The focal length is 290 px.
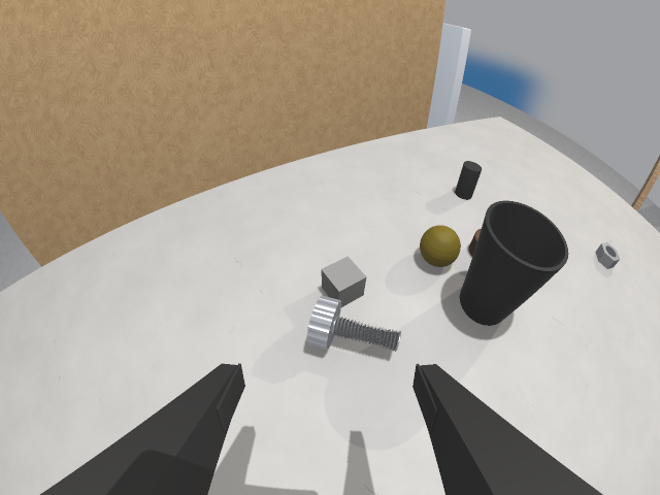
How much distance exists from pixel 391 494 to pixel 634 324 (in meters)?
0.339

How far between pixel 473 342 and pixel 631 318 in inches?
9.64

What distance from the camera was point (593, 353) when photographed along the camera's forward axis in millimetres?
191

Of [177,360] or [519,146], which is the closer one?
[177,360]

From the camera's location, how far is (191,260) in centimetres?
27.7

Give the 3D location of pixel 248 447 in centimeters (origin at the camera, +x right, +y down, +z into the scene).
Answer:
(-5.7, 13.6, 16.2)

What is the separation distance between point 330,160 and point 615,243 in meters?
0.466

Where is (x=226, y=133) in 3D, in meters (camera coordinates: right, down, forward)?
(-0.219, -0.240, 0.558)

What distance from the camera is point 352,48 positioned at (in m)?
0.561

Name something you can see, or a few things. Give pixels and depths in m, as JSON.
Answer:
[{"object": "ball", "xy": [439, 245], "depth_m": 0.245}, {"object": "nut", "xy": [605, 257], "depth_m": 0.260}, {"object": "cup", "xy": [504, 272], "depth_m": 0.172}, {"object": "block", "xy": [343, 281], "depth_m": 0.229}, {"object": "bolt", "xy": [343, 327], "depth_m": 0.202}, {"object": "cylinder", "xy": [467, 179], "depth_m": 0.327}]

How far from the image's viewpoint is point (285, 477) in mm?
148

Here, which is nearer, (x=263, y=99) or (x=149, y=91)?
(x=149, y=91)

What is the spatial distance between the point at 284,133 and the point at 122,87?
37.2 centimetres

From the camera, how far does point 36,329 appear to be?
20.2 cm

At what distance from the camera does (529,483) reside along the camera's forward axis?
0.111 feet

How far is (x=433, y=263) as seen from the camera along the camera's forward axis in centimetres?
25.6

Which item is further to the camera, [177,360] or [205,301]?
[205,301]

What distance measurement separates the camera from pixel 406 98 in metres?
0.738
